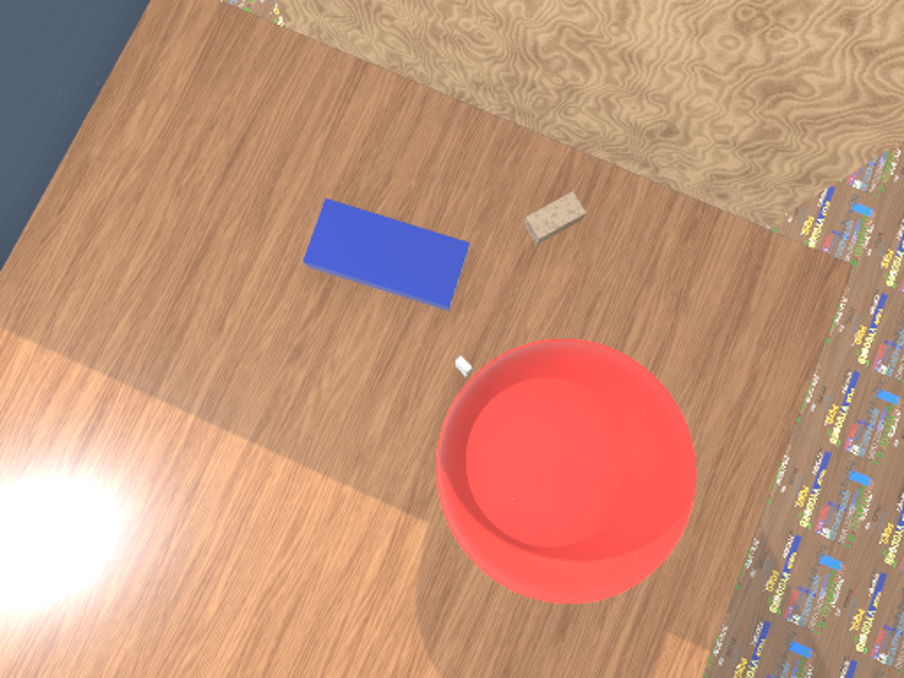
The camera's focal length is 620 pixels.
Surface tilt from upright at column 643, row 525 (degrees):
20°
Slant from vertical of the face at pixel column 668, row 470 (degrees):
14°
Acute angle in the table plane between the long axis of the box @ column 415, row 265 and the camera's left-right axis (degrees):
18°
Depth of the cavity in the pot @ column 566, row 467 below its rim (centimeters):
9.8 cm
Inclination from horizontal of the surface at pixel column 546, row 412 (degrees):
0°
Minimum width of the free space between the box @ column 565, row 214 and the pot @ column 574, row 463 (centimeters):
12.7 cm
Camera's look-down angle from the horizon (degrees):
82°
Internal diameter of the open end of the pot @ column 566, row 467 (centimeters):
23.4 cm
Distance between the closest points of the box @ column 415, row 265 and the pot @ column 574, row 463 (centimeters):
8.5 cm
